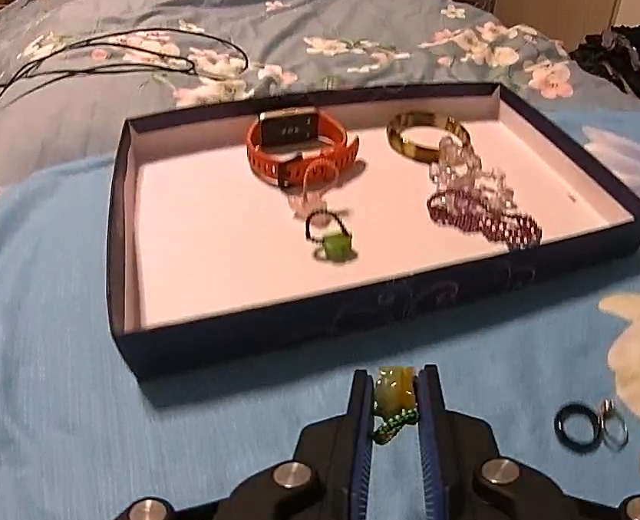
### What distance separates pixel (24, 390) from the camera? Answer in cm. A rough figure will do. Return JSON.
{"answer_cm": 18}

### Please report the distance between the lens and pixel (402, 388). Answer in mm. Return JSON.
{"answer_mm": 119}

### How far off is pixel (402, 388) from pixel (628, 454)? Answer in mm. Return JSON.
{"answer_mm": 124}

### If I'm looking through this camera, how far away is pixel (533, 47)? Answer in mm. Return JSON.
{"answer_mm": 771}

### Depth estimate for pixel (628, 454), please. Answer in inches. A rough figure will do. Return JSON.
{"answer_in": 6}

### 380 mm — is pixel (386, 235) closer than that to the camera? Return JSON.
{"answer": true}

